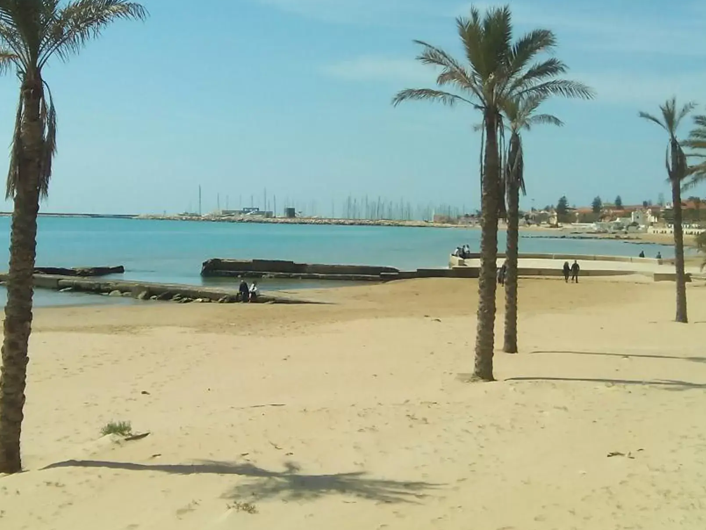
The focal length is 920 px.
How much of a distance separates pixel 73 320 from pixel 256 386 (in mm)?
20287

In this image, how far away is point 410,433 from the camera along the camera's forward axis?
38.8 ft

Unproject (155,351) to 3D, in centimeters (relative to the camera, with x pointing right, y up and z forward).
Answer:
(-511, -220, 2395)

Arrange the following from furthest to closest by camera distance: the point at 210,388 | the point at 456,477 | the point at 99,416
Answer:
the point at 210,388, the point at 99,416, the point at 456,477

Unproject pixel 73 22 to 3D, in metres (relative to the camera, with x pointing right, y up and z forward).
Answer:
(-3.31, 2.86, 10.58)

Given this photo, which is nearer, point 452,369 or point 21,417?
point 21,417

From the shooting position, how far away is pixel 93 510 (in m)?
9.03

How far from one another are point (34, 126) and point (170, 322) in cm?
2495

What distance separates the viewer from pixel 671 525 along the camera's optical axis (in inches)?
304

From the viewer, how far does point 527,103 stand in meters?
18.5

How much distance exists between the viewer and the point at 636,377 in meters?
16.0

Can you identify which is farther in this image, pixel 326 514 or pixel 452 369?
pixel 452 369

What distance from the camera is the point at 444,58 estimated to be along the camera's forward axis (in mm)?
15857

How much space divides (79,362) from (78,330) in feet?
32.3

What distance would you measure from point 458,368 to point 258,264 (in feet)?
169

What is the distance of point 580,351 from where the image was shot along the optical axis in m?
20.6

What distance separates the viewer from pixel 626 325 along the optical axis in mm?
27914

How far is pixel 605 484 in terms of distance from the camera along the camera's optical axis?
9014 millimetres

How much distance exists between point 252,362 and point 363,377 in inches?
164

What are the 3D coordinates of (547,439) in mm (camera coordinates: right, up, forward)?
(2290, -2032, 11136)

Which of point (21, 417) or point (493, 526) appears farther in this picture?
point (21, 417)

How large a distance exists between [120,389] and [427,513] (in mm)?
9906

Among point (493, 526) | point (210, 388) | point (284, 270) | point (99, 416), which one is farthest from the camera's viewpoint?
point (284, 270)
